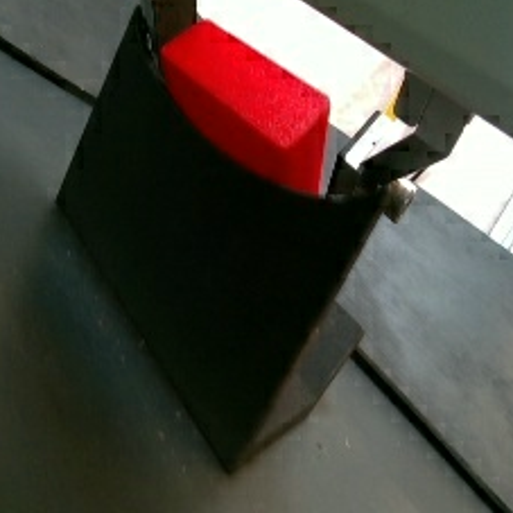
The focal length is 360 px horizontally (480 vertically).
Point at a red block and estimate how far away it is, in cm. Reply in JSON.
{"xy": [263, 116], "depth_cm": 11.1}
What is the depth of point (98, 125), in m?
0.153
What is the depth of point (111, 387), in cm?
9.8
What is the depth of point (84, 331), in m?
0.108
